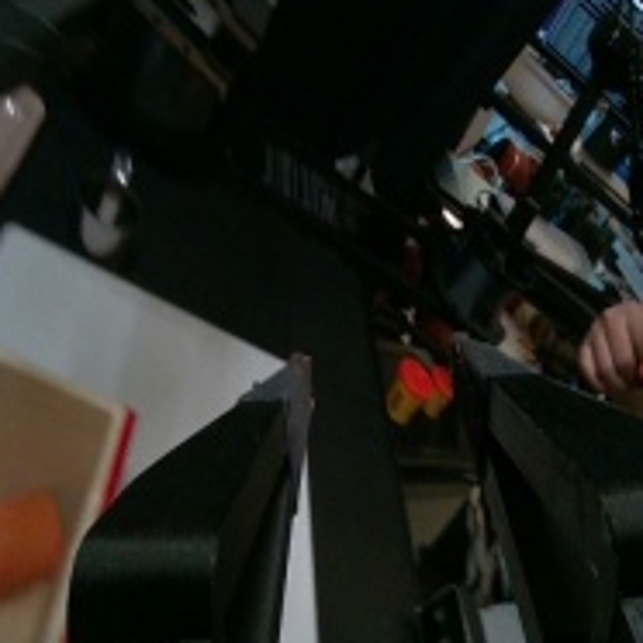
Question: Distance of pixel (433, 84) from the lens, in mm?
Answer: Looks like 747 mm.

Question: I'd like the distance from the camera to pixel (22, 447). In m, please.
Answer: Close to 0.283 m.

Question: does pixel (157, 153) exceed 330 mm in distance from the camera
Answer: yes

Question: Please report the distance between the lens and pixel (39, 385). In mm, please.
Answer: That's 267 mm.

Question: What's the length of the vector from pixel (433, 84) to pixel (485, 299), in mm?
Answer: Estimated: 240 mm.

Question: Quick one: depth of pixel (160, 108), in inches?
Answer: Its depth is about 22.6 in.

